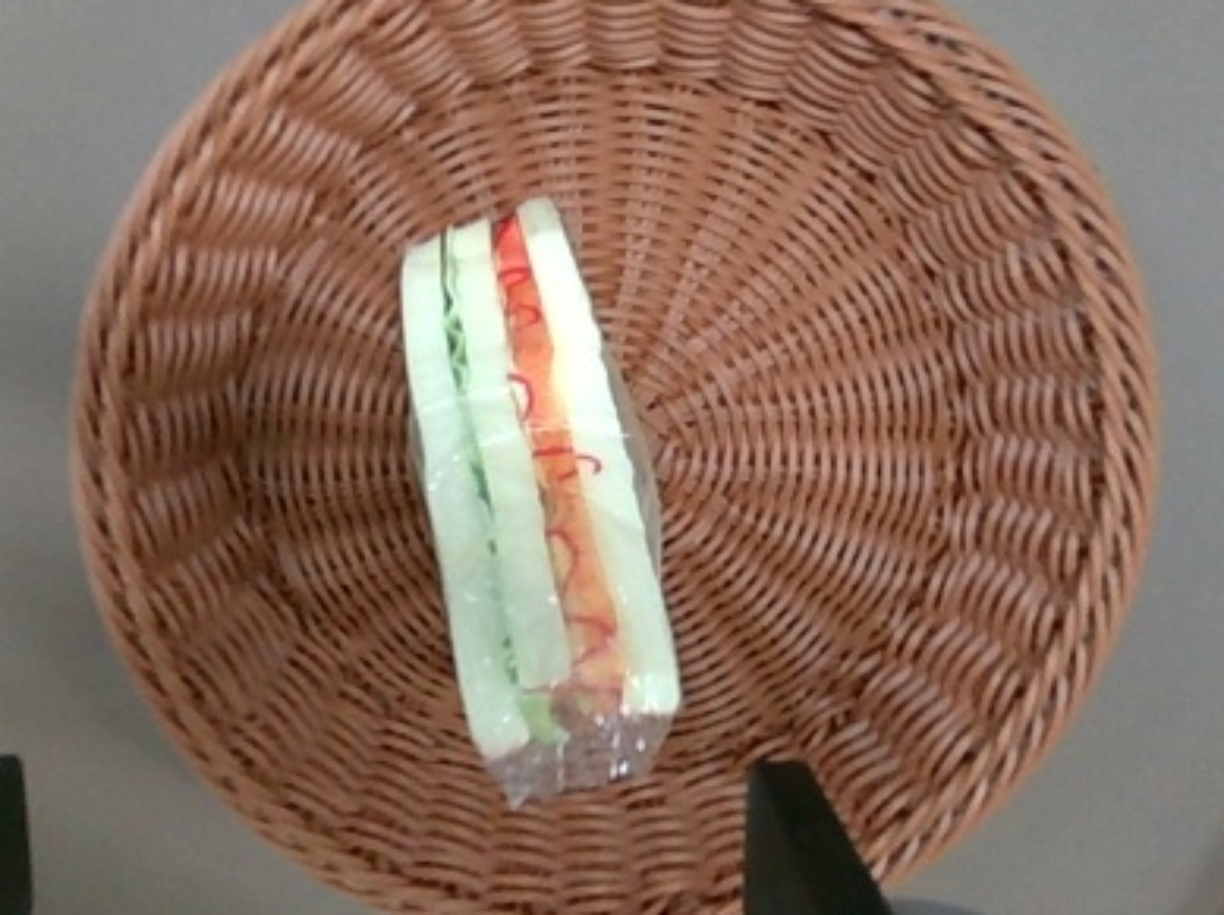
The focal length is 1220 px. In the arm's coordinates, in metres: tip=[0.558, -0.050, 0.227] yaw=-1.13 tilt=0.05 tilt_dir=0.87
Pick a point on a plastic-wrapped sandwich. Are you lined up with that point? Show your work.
Plastic-wrapped sandwich: at (536, 479)
Spot straight below the gripper: (443, 547)
Gap right in the image: about 0.022 m
Gap up in the image: about 0.015 m
Image right, in the arm's axes = (cos(yaw), sin(yaw)) = (cos(-1.13), sin(-1.13)) = (0.427, -0.904)
Image up, in the arm's axes = (-sin(yaw), cos(yaw)) = (0.904, 0.427)
Move = gap right * image right + gap up * image up = 0.022 * (0.427, -0.904) + 0.015 * (0.904, 0.427) = (0.023, -0.013) m
New position = tip + move = (0.558, -0.050) + (0.023, -0.013) = (0.581, -0.063) m
Distance to move = sqrt(0.023^2 + (-0.013)^2) = 0.026 m
Lined up (within 0.02 m)? 0.026 >= 0.02, so no
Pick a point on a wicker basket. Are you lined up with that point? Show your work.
Wicker basket: at (866, 290)
Spot straight below the gripper: (443, 547)
Gap right in the image: about 0.122 m
Gap up in the image: about 0.056 m
Image right, in the arm's axes = (cos(yaw), sin(yaw)) = (cos(-1.13), sin(-1.13)) = (0.427, -0.904)
Image up, in the arm's axes = (-sin(yaw), cos(yaw)) = (0.904, 0.427)
Move = gap right * image right + gap up * image up = 0.122 * (0.427, -0.904) + 0.056 * (0.904, 0.427) = (0.103, -0.086) m
New position = tip + move = (0.558, -0.050) + (0.103, -0.086) = (0.661, -0.136) m
Distance to move = sqrt(0.103^2 + (-0.086)^2) = 0.134 m
Lined up (within 0.02 m)? 0.134 >= 0.02, so no
